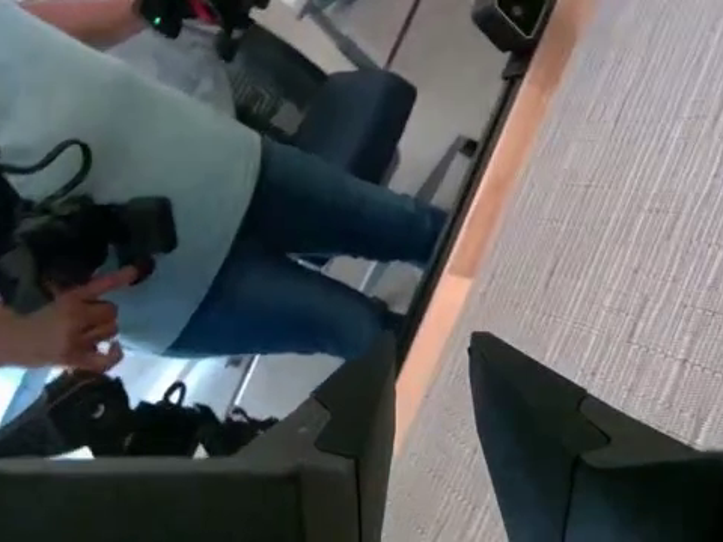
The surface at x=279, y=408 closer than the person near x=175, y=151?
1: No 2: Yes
1
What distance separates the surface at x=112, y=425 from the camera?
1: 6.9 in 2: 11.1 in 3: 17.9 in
3
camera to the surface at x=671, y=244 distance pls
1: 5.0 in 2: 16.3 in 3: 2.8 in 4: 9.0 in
4
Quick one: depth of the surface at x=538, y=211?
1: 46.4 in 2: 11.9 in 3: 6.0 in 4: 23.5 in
2
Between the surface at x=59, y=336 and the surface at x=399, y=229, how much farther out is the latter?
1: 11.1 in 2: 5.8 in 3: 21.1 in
3
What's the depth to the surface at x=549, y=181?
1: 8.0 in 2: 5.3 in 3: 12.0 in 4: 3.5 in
3
